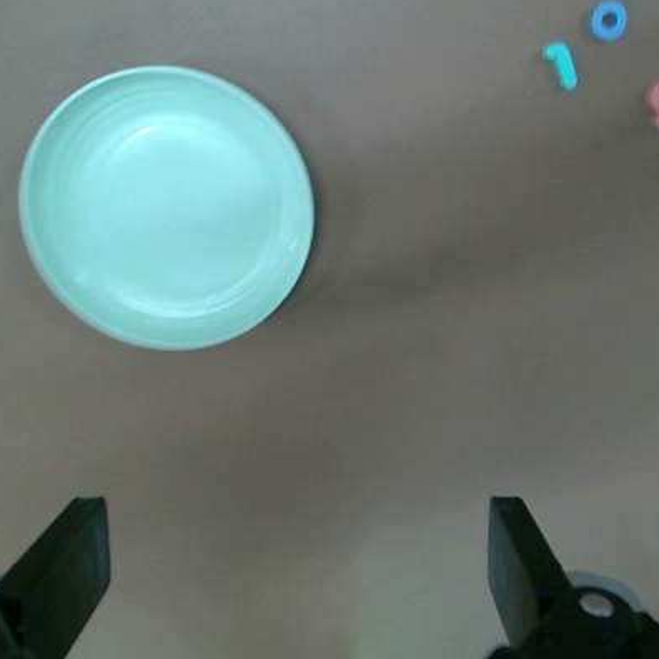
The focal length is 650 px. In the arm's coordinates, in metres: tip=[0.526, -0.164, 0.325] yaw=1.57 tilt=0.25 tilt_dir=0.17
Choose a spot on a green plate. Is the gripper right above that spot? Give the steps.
Green plate: pixel (167, 208)
Where the gripper would land: (306, 216)
Error right in the image ≈ -0.099 m
Error up in the image ≈ 0.005 m
Image right, in the arm's axes = (cos(yaw), sin(yaw)) = (cos(1.57), sin(1.57)) = (0.001, 1.000)
Image up, in the arm's axes = (-sin(yaw), cos(yaw)) = (-1.000, 0.001)
Move = error right × image right + error up × image up = -0.099 × (0.001, 1.000) + 0.005 × (-1.000, 0.001) = (-0.005, -0.099) m
Goal = tip + move = (0.526, -0.164) + (-0.005, -0.099) = (0.521, -0.263) m
Distance to move = √((-0.005)² + (-0.099)²) = 0.099 m
Lined up (within 0.02 m)? 0.099 ≥ 0.02, so no
